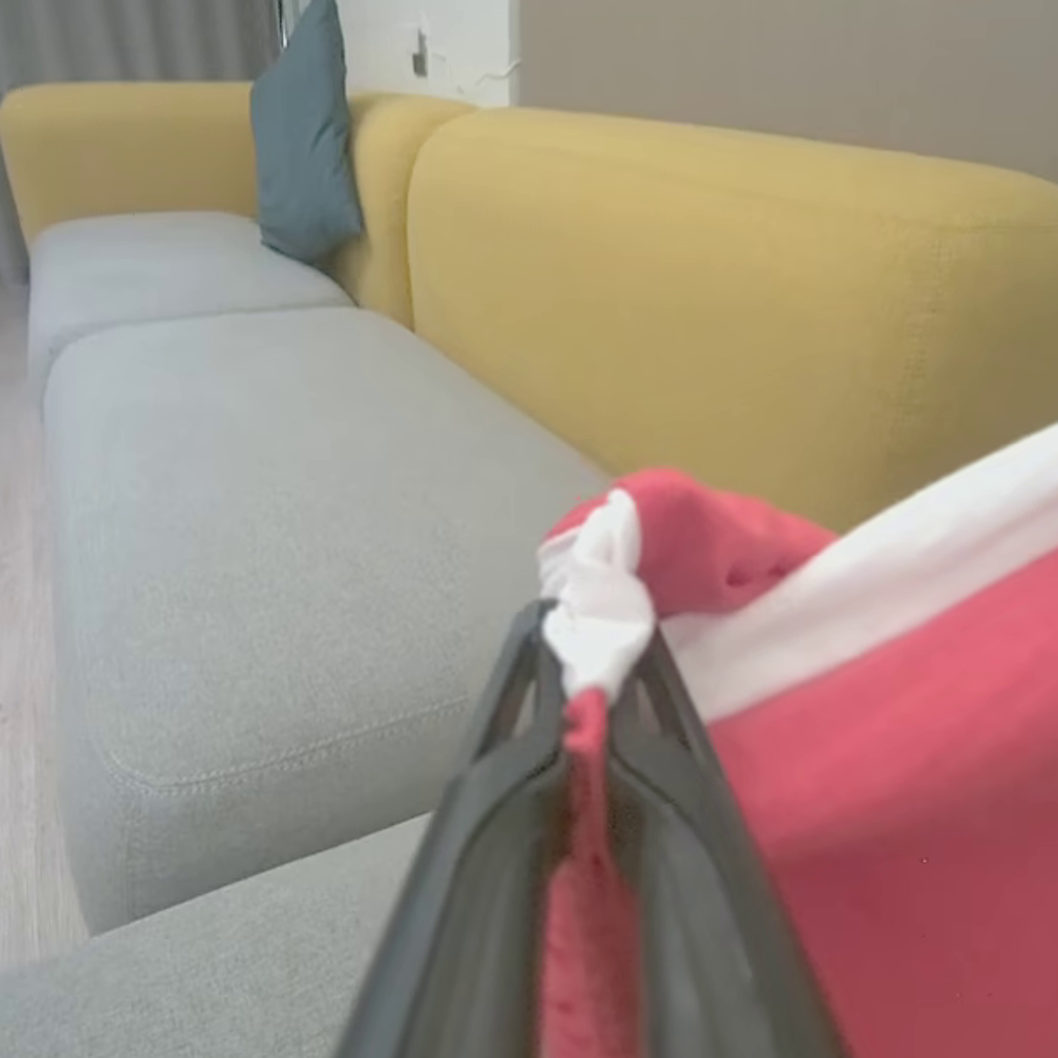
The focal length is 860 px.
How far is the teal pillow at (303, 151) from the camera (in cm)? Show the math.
Real span ~ 43.4 cm
Edges: (290, 32), (315, 258)
Apparent span = sqrt((315 - 290)**2 + (258 - 32)**2) = 227 px
Distance = focal length * real span / apparent span = 860 * 43.4 / 227 = 164.4 cm
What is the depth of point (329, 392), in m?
1.081
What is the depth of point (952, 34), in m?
0.876
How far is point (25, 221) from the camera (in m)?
2.349
